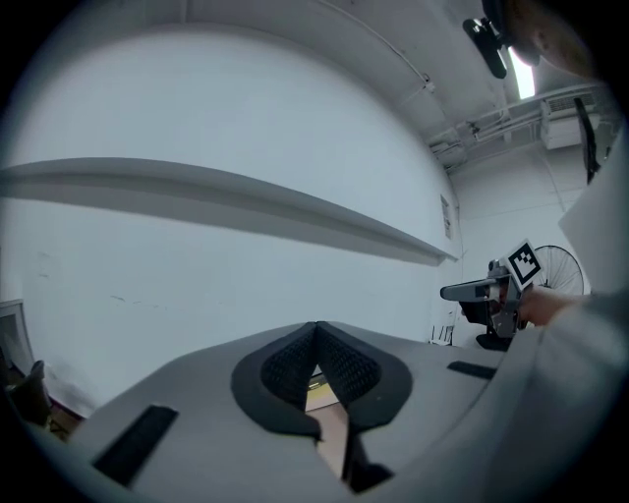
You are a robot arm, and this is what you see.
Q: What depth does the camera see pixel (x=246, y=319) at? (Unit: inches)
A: about 21.7 in
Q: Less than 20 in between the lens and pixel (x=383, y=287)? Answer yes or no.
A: no
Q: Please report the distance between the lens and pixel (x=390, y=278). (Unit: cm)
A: about 101.5 cm
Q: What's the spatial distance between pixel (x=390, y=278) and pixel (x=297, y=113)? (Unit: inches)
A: about 45.9 in
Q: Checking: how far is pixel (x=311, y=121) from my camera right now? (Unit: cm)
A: about 58.4 cm
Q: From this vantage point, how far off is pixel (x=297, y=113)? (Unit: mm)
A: about 550 mm
